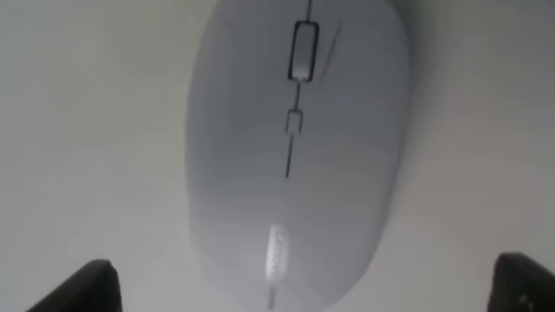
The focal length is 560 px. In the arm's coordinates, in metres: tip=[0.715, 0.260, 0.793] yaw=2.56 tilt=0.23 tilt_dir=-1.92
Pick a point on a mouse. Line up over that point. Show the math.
Mouse: at (295, 139)
Spot straight below the gripper: (299, 231)
Gap right in the image ≈ -0.001 m
Gap up in the image ≈ 0.025 m
Image right, in the arm's axes = (cos(yaw), sin(yaw)) = (cos(2.56), sin(2.56)) = (-0.836, 0.549)
Image up, in the arm's axes = (-sin(yaw), cos(yaw)) = (-0.549, -0.836)
Move = gap right × image right + gap up × image up = -0.001 × (-0.836, 0.549) + 0.025 × (-0.549, -0.836) = (-0.013, -0.021) m
Target = tip + move = (0.715, 0.260) + (-0.013, -0.021) = (0.702, 0.239) m
Length of the move = √((-0.013)² + (-0.021)²) = 0.025 m
Already lined up (within 0.02 m)? 0.025 ≥ 0.02, so no
